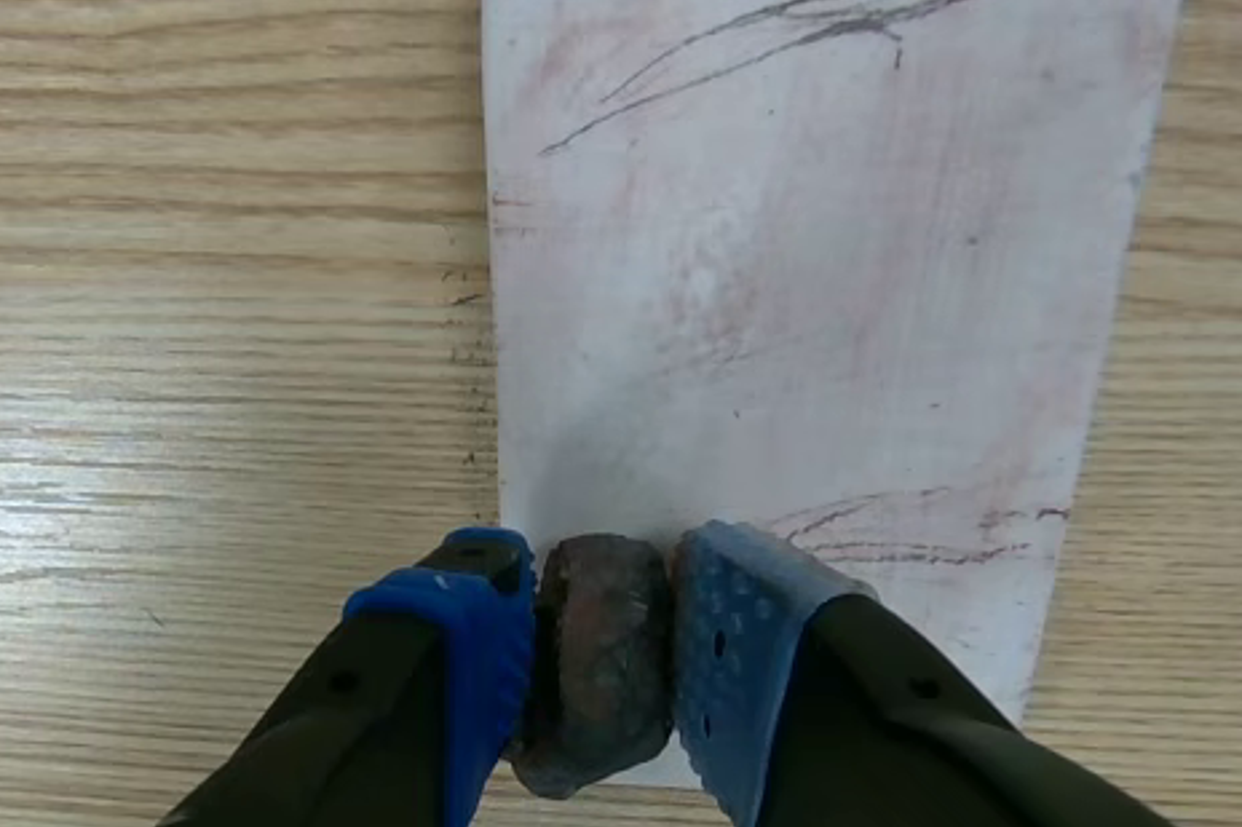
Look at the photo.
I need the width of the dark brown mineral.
0.7 inches
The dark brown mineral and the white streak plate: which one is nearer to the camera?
the white streak plate
